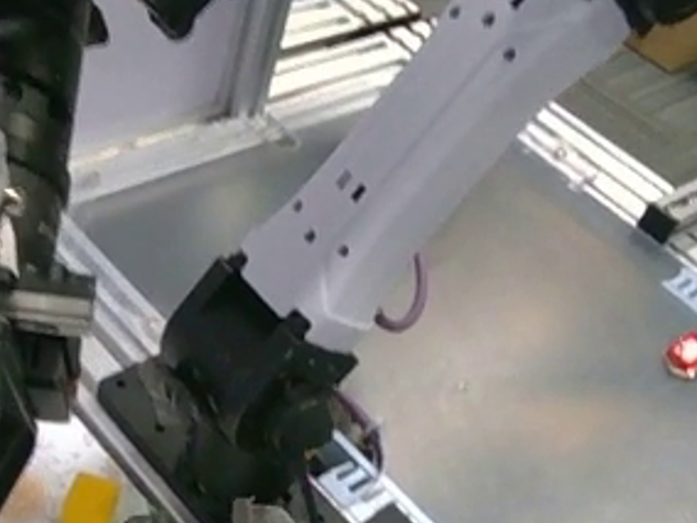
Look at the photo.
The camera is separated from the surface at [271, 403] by 0.504 metres.
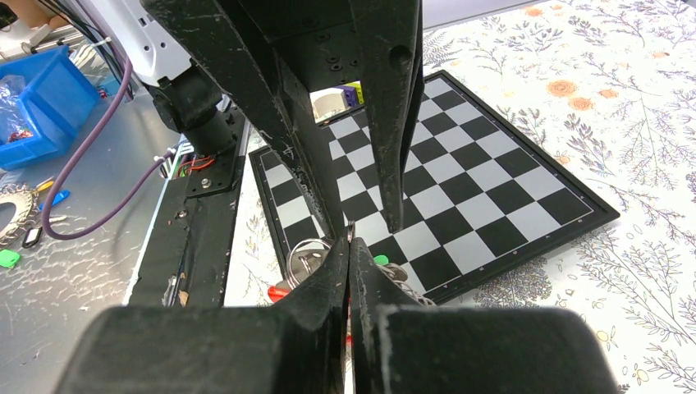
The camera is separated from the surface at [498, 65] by 0.543 metres.
